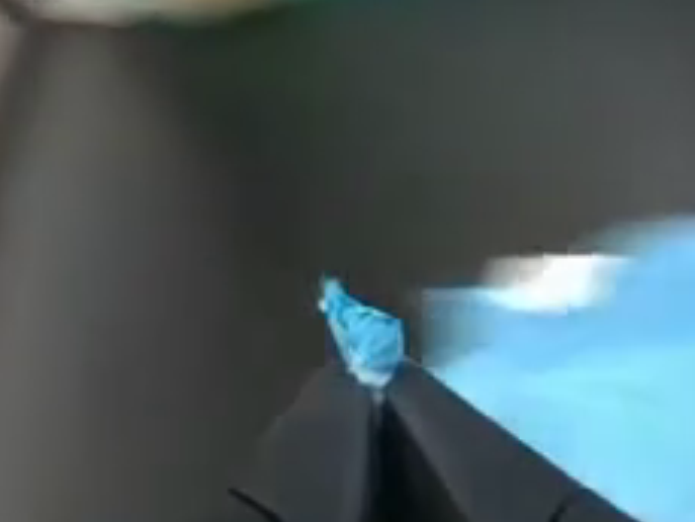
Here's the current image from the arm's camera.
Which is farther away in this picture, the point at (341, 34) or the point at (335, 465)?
The point at (341, 34)

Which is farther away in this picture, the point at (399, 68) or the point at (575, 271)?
The point at (399, 68)

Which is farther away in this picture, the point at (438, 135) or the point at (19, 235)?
The point at (19, 235)

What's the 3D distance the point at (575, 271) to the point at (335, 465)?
About 0.316 m

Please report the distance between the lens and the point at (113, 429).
About 0.466 m

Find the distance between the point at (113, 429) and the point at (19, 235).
About 0.165 m

